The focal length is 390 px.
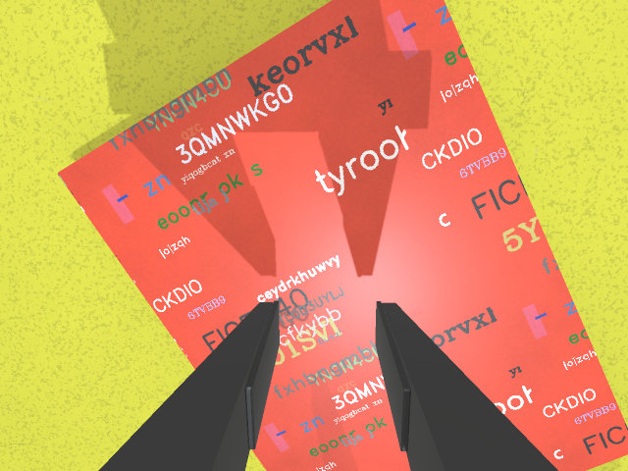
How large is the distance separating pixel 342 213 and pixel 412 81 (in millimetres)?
46

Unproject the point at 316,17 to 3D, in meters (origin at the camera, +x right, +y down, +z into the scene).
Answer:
(0.001, -0.065, 0.117)

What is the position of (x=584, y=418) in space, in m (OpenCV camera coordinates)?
(0.102, 0.069, 0.148)

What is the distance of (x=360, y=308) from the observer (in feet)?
0.459

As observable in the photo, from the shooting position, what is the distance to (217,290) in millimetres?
140

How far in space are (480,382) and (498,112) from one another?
0.097m

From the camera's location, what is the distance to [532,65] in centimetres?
13.1

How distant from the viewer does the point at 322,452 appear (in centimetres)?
15.6

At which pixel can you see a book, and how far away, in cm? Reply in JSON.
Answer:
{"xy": [346, 222], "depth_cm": 13.2}

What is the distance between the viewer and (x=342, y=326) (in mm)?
142

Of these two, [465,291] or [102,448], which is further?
[102,448]

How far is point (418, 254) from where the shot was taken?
0.440 ft

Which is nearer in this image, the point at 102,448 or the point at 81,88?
the point at 81,88

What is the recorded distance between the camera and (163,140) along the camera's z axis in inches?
5.01

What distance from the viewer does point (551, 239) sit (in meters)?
0.146

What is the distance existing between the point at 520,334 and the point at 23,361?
0.199 metres

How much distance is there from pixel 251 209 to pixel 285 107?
3.5 cm

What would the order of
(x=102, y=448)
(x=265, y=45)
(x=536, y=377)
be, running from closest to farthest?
1. (x=265, y=45)
2. (x=536, y=377)
3. (x=102, y=448)
